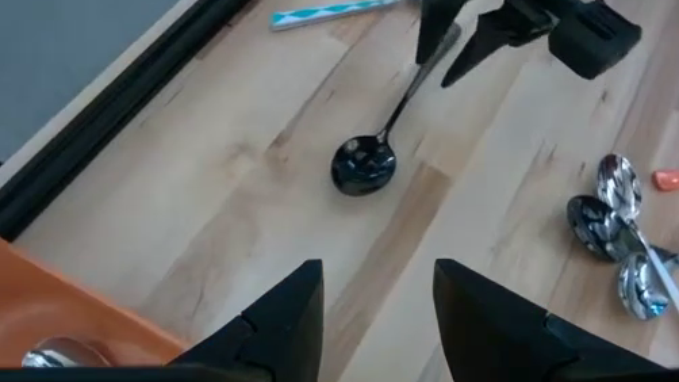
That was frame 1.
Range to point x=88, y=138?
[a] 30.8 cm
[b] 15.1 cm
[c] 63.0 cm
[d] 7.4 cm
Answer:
a
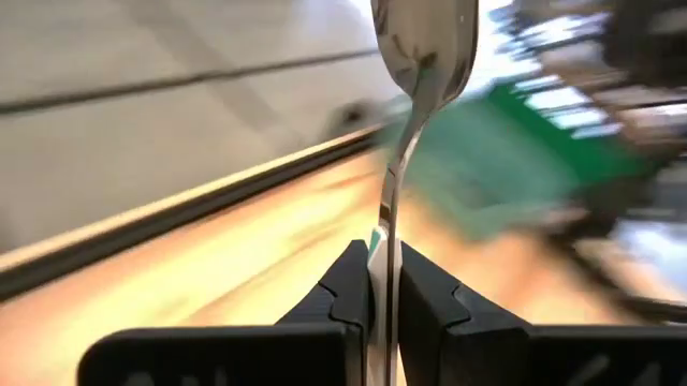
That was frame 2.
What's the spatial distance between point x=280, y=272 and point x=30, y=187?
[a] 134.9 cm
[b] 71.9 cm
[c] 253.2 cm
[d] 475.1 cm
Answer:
a
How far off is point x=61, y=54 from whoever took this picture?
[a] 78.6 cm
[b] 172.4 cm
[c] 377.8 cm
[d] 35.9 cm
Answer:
b
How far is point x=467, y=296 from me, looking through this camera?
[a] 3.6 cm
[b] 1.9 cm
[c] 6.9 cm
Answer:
c
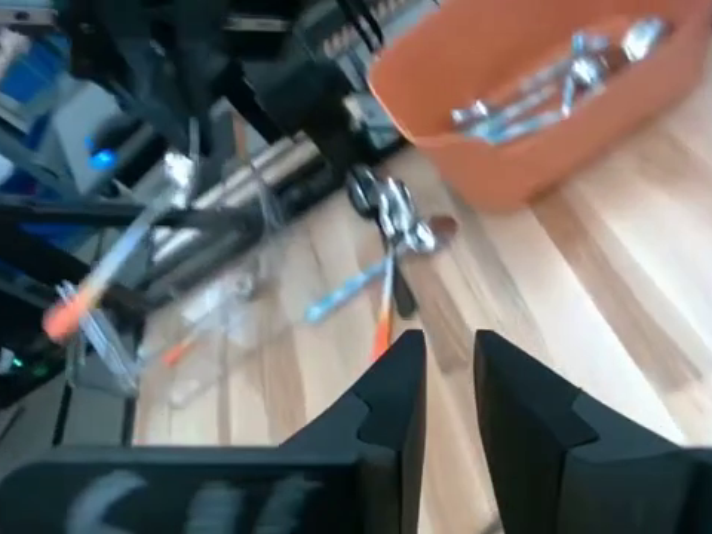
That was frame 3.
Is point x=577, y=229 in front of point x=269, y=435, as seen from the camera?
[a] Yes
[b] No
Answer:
a
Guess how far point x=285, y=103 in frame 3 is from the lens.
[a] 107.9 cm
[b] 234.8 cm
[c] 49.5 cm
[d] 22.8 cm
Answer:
c
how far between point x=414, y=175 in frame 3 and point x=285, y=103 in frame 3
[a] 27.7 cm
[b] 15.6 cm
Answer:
b
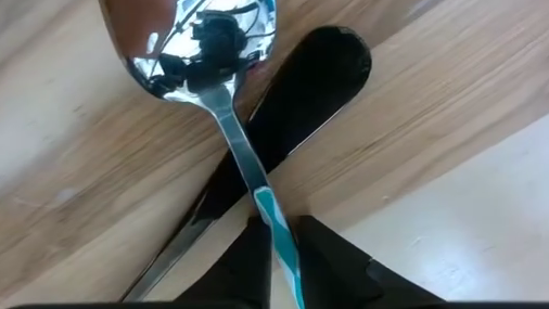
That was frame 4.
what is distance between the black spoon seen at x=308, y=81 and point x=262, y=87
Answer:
1.1 cm
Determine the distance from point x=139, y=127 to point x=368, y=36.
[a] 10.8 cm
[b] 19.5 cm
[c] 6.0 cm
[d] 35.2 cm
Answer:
c
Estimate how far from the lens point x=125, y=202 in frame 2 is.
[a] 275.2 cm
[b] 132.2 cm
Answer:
b
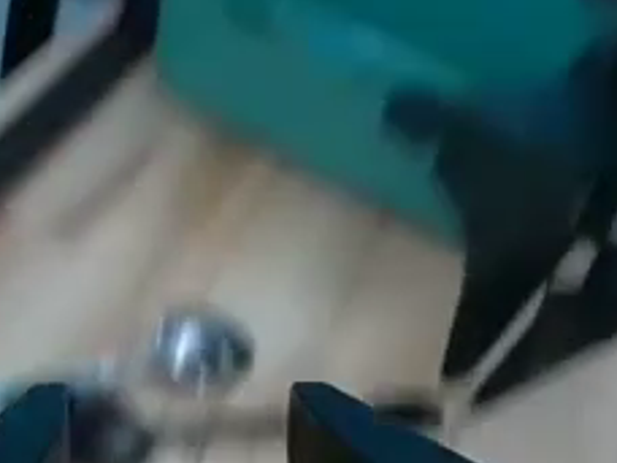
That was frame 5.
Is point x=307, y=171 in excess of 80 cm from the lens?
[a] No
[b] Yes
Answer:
a
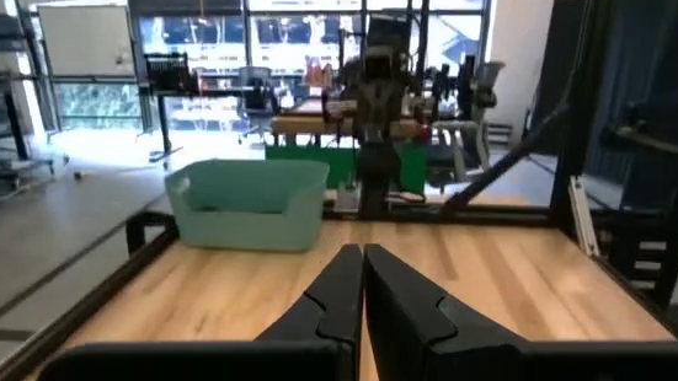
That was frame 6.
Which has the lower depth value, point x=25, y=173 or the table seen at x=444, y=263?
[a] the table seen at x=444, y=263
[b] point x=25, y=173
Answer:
a
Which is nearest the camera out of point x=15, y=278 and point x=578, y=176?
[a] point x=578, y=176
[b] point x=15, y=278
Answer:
a
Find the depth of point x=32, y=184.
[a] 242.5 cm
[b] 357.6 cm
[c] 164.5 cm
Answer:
b
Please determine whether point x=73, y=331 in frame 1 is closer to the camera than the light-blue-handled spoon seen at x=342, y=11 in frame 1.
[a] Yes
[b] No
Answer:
a
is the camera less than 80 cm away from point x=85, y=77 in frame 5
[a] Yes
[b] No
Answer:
a
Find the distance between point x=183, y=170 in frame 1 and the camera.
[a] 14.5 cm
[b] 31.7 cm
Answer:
b
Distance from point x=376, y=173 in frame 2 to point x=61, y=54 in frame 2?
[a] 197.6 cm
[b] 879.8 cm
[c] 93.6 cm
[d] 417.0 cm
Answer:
a
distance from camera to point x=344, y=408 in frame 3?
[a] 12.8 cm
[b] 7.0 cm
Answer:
b
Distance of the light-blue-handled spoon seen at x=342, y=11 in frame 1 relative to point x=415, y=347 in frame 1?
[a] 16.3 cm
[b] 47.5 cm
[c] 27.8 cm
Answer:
c
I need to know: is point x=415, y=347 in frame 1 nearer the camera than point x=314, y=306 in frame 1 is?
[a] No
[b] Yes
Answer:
a
